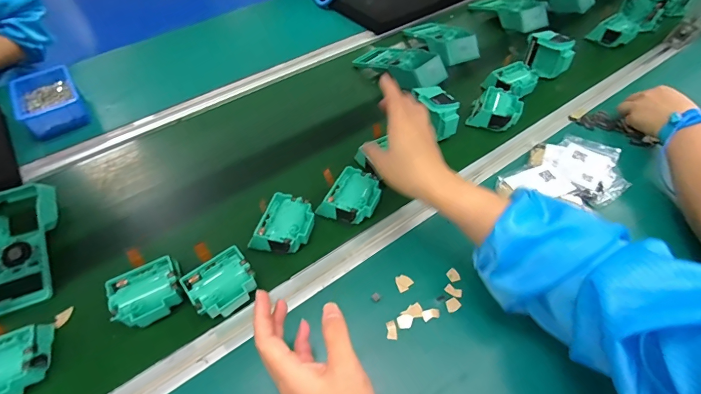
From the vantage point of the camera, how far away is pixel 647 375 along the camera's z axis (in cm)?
31.4

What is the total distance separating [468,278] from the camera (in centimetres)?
46.8

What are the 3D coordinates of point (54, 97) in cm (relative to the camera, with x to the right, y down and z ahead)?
(-57.7, -19.3, 72.3)

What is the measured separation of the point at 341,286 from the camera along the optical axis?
1.526ft

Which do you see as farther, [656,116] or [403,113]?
[656,116]

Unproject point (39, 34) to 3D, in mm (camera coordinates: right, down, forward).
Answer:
(-724, -378, 864)

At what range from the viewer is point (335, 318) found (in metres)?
0.323

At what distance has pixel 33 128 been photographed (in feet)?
2.176

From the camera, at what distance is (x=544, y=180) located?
1.820ft

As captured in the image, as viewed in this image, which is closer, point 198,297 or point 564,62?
point 198,297

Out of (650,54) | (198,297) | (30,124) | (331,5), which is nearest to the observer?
(198,297)

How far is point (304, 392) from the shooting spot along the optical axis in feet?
0.923

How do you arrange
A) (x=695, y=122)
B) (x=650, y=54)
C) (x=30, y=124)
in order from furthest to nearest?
(x=650, y=54), (x=30, y=124), (x=695, y=122)

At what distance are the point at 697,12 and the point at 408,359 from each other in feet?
3.296

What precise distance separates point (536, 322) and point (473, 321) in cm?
6.7

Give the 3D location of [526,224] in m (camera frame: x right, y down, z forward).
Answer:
(0.168, 0.026, 0.355)

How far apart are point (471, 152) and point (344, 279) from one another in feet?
1.213

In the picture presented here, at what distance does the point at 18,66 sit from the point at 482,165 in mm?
1049

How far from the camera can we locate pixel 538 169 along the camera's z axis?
1.868 feet

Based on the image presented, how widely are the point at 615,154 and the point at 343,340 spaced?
1.741 ft

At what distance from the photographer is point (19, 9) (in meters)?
0.818

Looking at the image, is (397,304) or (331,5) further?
(331,5)

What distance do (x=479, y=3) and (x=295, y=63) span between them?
48.8 cm
